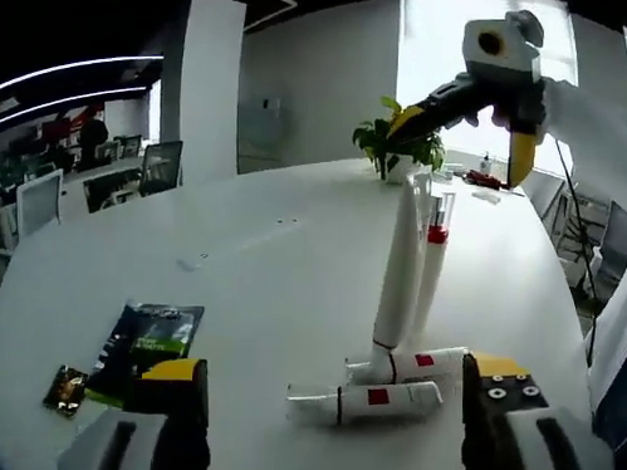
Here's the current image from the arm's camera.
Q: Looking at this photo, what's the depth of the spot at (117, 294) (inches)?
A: It's 12 inches away.
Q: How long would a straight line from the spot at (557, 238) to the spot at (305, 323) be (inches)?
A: 90 inches or so.
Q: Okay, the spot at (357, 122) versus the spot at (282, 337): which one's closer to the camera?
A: The nearer one is the spot at (282, 337).
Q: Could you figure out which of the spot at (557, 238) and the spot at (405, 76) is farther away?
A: The spot at (405, 76) lies farther out.
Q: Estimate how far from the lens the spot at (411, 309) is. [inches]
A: The camera is 8 inches from the spot at (411, 309).
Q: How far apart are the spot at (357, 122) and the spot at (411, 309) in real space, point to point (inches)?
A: It's about 106 inches.
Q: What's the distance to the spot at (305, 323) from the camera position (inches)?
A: It's about 11 inches away.
